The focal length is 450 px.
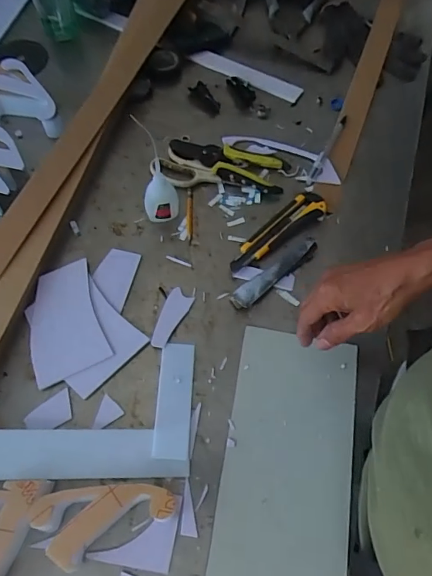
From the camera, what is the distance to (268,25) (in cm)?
78.9

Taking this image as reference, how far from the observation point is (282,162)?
669 millimetres

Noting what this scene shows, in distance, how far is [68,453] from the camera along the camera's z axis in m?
0.48

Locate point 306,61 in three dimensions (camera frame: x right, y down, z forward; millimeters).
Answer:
(151, -378, 766)

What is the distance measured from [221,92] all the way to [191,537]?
632 millimetres

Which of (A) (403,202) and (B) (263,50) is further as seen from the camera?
(B) (263,50)

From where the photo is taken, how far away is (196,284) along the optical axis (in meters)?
0.59

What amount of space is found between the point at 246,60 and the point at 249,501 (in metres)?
0.67

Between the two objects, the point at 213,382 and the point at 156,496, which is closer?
the point at 156,496

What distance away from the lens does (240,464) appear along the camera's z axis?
1.615 ft

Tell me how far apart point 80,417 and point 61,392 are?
0.04 metres

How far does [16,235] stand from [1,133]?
15.9 centimetres

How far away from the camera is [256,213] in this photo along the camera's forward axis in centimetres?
63.6

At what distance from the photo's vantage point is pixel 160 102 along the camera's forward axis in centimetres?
71.9

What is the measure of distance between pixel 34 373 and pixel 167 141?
38.5cm

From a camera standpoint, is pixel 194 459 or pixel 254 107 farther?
pixel 254 107

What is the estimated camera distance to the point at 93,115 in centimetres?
66.2

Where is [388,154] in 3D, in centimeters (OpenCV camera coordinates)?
(26.4, -20.3, 70.0)

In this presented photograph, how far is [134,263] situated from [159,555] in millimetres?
336

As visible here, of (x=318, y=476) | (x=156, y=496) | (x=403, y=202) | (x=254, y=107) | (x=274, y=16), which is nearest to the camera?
(x=156, y=496)

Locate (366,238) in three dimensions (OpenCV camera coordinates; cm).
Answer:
(20.8, -6.8, 63.2)

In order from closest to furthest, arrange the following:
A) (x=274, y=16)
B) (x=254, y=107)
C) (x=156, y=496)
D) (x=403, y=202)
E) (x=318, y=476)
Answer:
(x=156, y=496) → (x=318, y=476) → (x=403, y=202) → (x=254, y=107) → (x=274, y=16)

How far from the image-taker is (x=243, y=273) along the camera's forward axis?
59.4 centimetres
